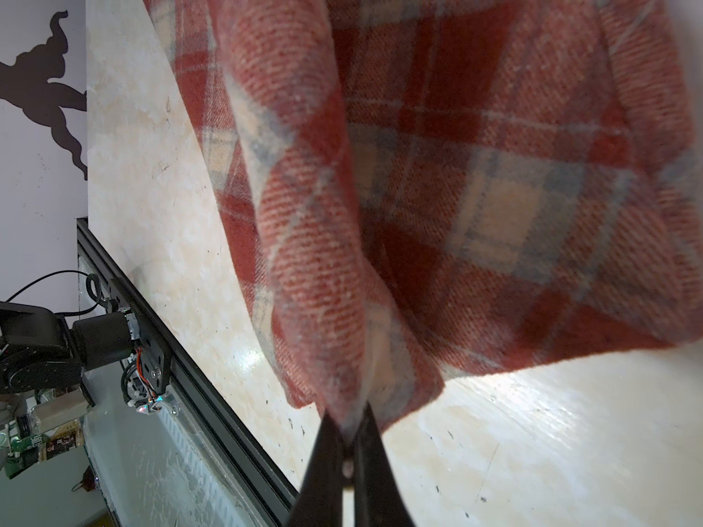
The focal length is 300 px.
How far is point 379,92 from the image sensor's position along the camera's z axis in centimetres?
13.5

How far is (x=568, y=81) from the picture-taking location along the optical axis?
0.101 meters

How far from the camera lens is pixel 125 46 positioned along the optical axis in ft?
1.235

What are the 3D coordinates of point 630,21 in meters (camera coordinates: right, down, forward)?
(0.090, -0.073, 0.094)

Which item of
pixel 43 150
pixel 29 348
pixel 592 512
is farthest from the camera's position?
pixel 43 150

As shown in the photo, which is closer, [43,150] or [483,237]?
[483,237]

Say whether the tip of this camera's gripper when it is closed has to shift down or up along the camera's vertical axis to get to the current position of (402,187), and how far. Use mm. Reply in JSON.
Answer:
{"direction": "up", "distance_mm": 81}

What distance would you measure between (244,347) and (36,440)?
2.580 ft

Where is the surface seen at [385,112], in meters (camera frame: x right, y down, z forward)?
(0.016, -0.066, 0.136)

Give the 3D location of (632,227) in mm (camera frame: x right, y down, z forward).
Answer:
(93, -11, 97)

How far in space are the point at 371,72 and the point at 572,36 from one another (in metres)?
0.076

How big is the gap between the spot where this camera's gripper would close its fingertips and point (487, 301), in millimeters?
69

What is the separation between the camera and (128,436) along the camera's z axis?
52.8cm

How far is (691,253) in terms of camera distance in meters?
0.093

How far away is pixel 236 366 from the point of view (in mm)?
295

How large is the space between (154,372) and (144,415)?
0.451ft

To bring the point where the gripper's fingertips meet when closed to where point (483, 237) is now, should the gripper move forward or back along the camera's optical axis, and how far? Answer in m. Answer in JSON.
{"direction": "forward", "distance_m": 0.023}

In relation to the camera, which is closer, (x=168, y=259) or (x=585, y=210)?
(x=585, y=210)

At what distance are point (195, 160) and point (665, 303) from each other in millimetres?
351

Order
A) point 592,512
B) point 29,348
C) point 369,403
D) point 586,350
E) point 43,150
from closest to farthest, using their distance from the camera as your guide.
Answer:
point 369,403
point 586,350
point 592,512
point 29,348
point 43,150

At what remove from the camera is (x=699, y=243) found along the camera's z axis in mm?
93

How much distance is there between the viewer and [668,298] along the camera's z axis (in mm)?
96

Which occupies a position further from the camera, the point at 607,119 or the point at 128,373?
the point at 128,373

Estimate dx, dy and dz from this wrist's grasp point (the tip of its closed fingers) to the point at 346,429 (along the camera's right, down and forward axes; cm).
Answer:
(-0.2, -0.7, -1.6)

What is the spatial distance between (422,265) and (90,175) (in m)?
0.651

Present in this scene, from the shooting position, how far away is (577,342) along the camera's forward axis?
0.363 ft

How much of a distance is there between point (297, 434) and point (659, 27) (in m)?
0.294
